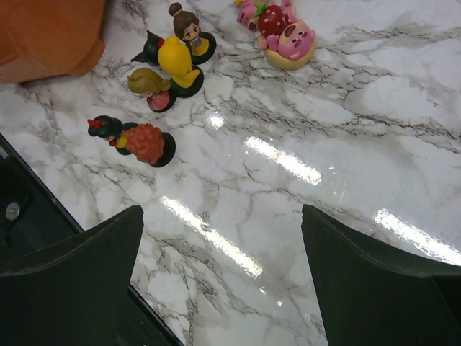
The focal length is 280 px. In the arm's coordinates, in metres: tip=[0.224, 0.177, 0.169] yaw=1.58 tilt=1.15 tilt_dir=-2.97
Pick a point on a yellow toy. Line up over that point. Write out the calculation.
Yellow toy: pixel (175, 60)
Where the gripper would land: (280, 228)
Error right in the picture ≈ -0.095 m
Error up in the picture ≈ 0.184 m
Picture right, in the arm's axes = (cos(yaw), sin(yaw)) = (cos(1.58), sin(1.58)) = (-0.009, 1.000)
Picture up, in the arm's axes = (-sin(yaw), cos(yaw)) = (-1.000, -0.009)
Move = error right × picture right + error up × picture up = -0.095 × (-0.009, 1.000) + 0.184 × (-1.000, -0.009) = (-0.183, -0.097) m
New position = tip + move = (0.224, 0.177) + (-0.183, -0.097) = (0.041, 0.080) m
Length of the move = √((-0.183)² + (-0.097)²) = 0.207 m
Lined up before the move (within 0.02 m)? 0.207 ≥ 0.02, so no
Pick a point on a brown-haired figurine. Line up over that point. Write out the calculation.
Brown-haired figurine: pixel (146, 83)
Where the gripper would land: (280, 228)
Error right in the picture ≈ -0.134 m
Error up in the picture ≈ 0.167 m
Picture right, in the arm's axes = (cos(yaw), sin(yaw)) = (cos(1.58), sin(1.58)) = (-0.009, 1.000)
Picture up, in the arm's axes = (-sin(yaw), cos(yaw)) = (-1.000, -0.009)
Move = error right × picture right + error up × picture up = -0.134 × (-0.009, 1.000) + 0.167 × (-1.000, -0.009) = (-0.166, -0.136) m
New position = tip + move = (0.224, 0.177) + (-0.166, -0.136) = (0.058, 0.041) m
Length of the move = √((-0.166)² + (-0.136)²) = 0.215 m
Lined up before the move (within 0.02 m)? 0.215 ≥ 0.02, so no
